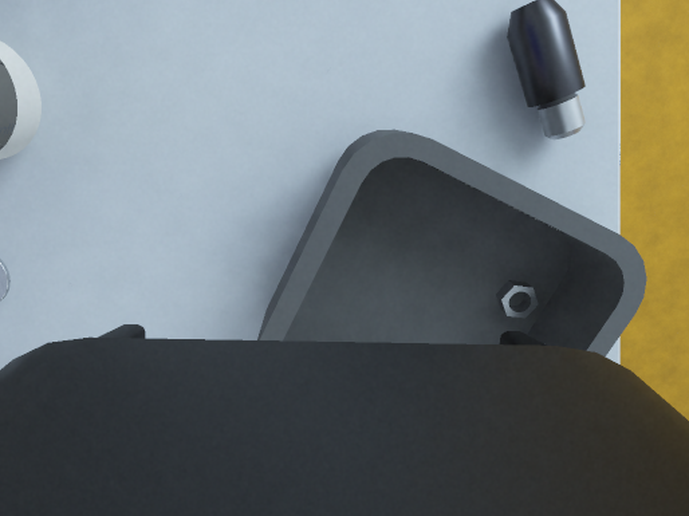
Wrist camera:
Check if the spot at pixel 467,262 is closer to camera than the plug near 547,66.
no
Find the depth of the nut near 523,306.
0.20 m
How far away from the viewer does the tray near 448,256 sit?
0.20 m
